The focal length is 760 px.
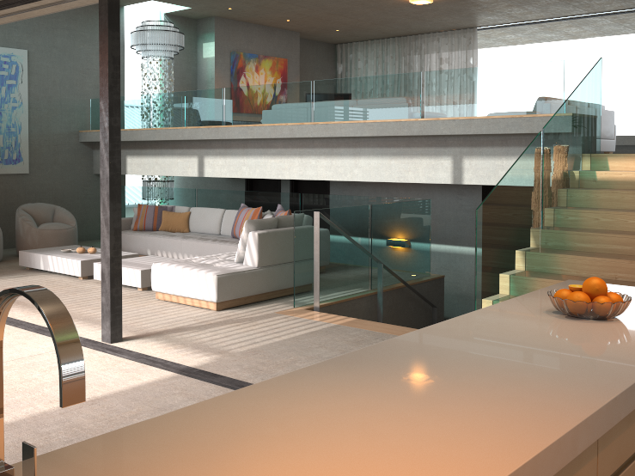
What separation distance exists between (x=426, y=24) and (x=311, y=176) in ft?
23.5

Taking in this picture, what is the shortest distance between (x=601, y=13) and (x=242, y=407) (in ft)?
48.6

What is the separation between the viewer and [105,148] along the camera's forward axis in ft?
19.8

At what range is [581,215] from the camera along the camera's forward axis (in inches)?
283

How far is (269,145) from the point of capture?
10.8 m

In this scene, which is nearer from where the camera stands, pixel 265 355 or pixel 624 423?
pixel 624 423

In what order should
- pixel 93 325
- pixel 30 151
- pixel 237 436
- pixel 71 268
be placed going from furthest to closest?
pixel 30 151 > pixel 71 268 > pixel 93 325 > pixel 237 436

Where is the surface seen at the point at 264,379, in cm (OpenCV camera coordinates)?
(-37, 97, 530)

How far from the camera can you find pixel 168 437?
1758mm

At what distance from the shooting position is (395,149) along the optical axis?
9.47 metres

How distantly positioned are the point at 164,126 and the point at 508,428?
10.8m

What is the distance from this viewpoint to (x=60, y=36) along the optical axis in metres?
12.6

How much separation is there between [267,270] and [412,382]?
583 centimetres

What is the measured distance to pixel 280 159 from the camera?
10.6 meters

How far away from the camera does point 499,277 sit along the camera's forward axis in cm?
649

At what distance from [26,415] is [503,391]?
336 centimetres

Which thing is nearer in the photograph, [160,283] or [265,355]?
[265,355]

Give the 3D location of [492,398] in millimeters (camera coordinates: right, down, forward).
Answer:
(464, 423, 2090)

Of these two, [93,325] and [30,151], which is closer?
[93,325]

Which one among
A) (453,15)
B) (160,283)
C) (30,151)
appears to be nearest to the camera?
(160,283)

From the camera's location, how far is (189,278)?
764 cm

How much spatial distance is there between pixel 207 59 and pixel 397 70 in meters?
4.86

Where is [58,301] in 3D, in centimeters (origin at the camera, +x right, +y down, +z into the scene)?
(-40, 10, 115)
